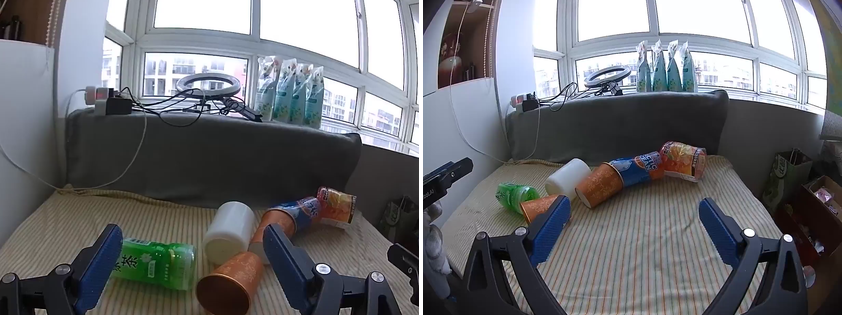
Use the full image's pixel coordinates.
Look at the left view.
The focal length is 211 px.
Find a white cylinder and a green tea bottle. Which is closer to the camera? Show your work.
White cylinder: at (231, 231), depth ≈ 29.5 cm
Green tea bottle: at (159, 265), depth ≈ 24.3 cm
Depths: 24.3 < 29.5
Answer: green tea bottle
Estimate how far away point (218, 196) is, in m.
0.53
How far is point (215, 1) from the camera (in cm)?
99.4
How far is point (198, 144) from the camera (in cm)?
49.1
